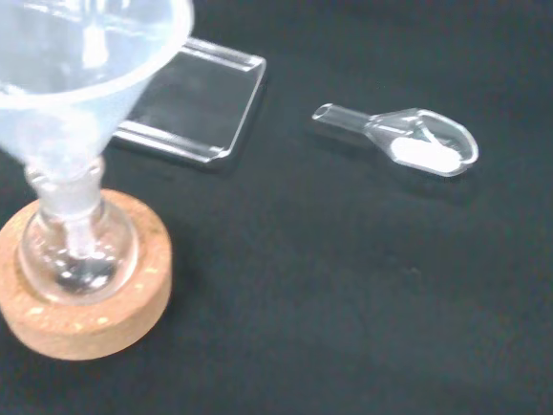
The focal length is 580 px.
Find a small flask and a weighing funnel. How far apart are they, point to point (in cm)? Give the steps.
Small flask: pixel (79, 252), depth ≈ 24.0 cm
Weighing funnel: pixel (408, 139), depth ≈ 38.2 cm
Difference in the image plane ≈ 17.8 cm
Depth difference = 38.2 - 24.0 = 14.2 cm
Distance = √(difference in the image plane² + depth difference²) = √(17.8² + 14.2²) = 22.8 cm
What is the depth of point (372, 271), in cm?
32.3
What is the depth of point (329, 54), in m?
0.428
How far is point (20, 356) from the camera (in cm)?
26.6
